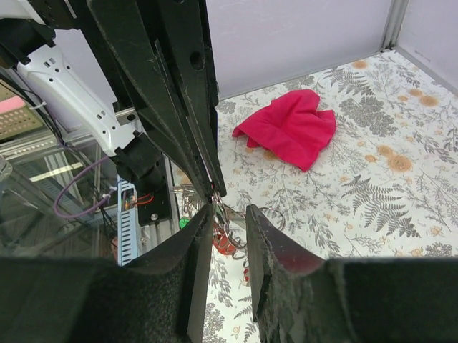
The real width of the magenta cloth is roughly 15cm.
In camera coordinates, the magenta cloth has a depth of 63cm.
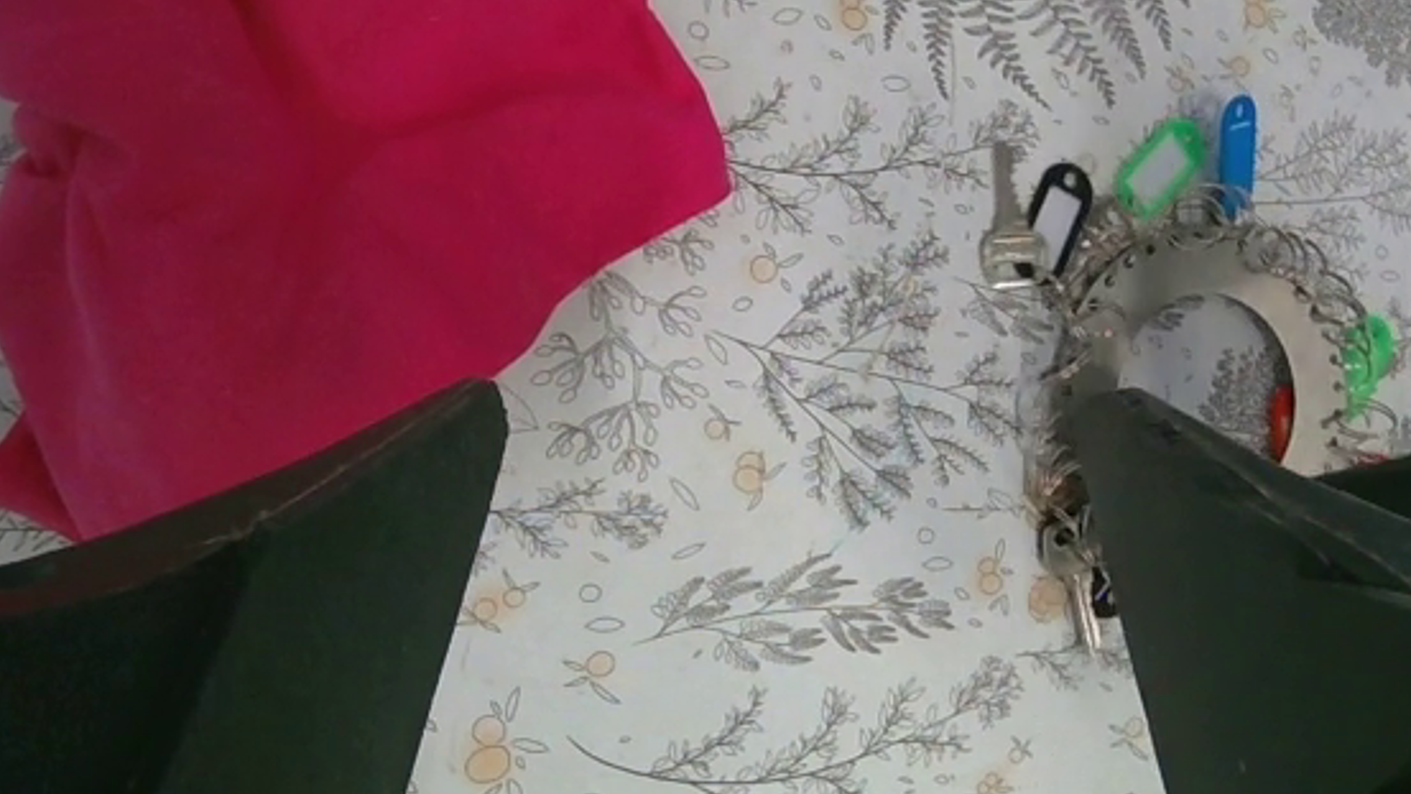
In camera coordinates, the silver key near x=1014, y=251 has a depth of 37cm.
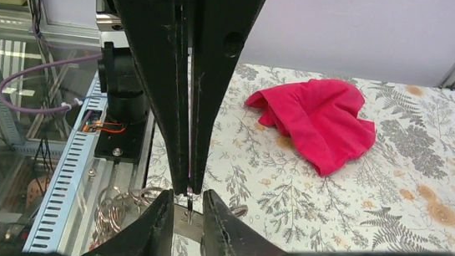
In camera coordinates, the magenta cloth near x=315, y=111 has a depth of 58cm.
